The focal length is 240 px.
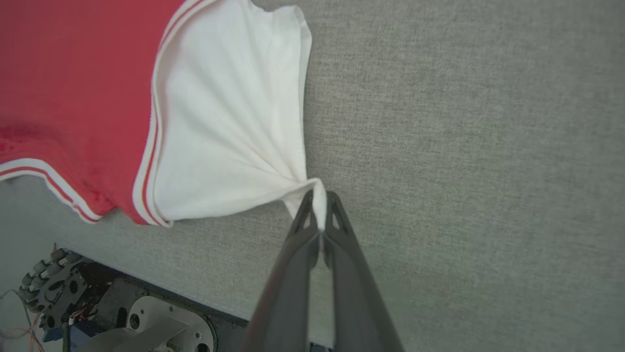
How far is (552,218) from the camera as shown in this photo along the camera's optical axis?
4.35 inches

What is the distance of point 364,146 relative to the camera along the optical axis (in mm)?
129

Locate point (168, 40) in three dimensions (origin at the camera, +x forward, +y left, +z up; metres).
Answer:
(0.137, 0.083, 0.078)

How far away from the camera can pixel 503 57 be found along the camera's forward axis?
0.379 ft

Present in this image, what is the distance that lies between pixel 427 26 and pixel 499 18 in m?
0.03

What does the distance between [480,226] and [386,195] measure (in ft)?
0.16

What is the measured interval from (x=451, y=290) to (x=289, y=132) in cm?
11.7

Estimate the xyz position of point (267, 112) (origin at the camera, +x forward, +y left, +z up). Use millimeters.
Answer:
(130, 24, 34)

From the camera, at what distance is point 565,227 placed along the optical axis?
10.9 cm

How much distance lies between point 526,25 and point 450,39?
3.5 cm

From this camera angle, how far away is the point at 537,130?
0.11m

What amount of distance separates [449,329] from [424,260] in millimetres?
38

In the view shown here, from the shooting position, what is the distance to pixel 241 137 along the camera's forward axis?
0.442 ft

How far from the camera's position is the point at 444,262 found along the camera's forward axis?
0.396 feet

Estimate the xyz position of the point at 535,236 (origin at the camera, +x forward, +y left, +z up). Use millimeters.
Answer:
(112, -109, -30)

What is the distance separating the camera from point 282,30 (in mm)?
128

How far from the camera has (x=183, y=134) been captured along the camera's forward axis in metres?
0.14
